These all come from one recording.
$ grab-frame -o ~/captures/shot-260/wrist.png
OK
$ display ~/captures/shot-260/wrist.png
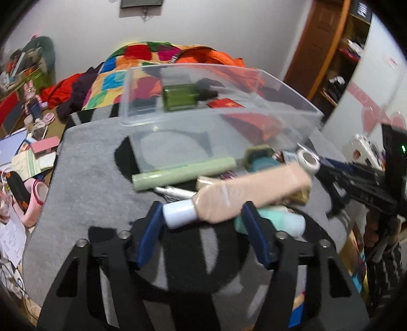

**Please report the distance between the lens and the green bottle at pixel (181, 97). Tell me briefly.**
21.9 centimeters, roughly.

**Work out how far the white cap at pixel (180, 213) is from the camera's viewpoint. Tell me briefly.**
About 11.3 centimeters.

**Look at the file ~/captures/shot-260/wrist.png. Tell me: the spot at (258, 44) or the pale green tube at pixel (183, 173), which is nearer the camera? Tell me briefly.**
The pale green tube at pixel (183, 173), it seems.

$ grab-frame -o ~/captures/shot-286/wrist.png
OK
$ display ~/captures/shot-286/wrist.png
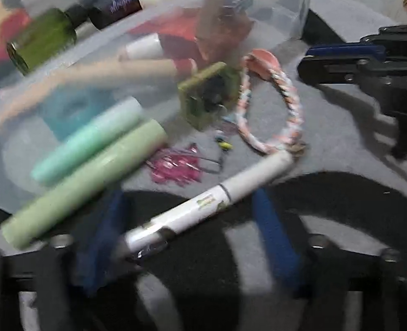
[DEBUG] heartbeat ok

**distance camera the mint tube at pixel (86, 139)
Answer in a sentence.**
I'd say 11.6 centimeters.

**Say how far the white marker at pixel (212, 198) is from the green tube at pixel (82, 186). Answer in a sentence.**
It's about 6.4 centimeters.

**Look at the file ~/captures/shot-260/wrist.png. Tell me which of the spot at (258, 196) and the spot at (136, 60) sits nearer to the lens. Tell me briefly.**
the spot at (258, 196)

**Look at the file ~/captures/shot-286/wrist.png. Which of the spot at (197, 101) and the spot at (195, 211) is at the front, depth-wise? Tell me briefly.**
Looks like the spot at (195, 211).

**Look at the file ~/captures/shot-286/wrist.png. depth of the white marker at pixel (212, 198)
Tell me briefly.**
Depth: 11.7 centimeters.

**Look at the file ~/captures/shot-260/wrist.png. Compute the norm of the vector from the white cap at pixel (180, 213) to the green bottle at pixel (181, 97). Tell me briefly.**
Looks like 17.5 centimeters.

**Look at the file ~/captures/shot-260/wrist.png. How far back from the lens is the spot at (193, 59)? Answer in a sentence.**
Its depth is about 49.1 centimeters.

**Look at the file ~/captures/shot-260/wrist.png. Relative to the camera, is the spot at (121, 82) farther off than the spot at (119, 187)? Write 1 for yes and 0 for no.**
1

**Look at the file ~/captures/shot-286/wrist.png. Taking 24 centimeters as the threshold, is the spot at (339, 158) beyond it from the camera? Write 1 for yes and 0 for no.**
0

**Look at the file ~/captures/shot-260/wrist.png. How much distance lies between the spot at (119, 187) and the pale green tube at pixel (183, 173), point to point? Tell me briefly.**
Somewhere around 6.7 centimeters.

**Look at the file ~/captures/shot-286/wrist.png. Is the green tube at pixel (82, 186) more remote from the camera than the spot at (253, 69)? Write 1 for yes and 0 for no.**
0

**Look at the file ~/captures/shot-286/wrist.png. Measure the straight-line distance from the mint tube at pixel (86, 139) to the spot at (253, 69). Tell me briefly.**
Approximately 11.8 centimeters.

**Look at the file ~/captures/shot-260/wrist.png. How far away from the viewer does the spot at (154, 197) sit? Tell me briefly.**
14.0 centimeters, roughly.

